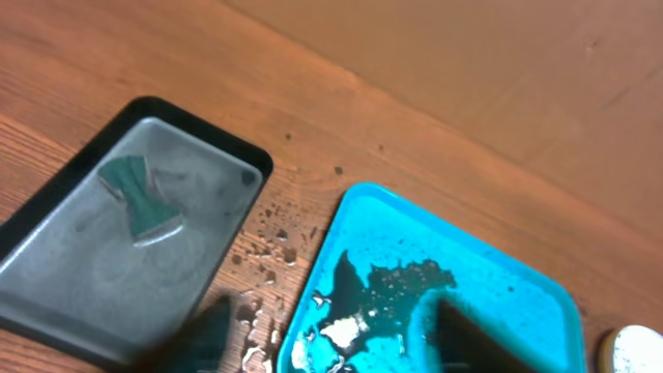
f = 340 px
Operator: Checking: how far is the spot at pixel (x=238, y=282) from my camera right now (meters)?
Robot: Roughly 0.380 m.
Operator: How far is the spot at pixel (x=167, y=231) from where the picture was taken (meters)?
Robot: It's about 0.373 m away.
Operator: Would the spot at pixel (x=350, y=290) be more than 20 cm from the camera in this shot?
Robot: yes
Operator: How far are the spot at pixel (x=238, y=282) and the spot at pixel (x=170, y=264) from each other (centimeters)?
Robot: Close to 7.5 cm.
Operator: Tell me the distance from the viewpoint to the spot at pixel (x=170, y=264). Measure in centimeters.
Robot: Maybe 35.8 cm.
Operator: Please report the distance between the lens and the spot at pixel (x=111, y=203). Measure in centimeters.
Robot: 36.5 cm or so.
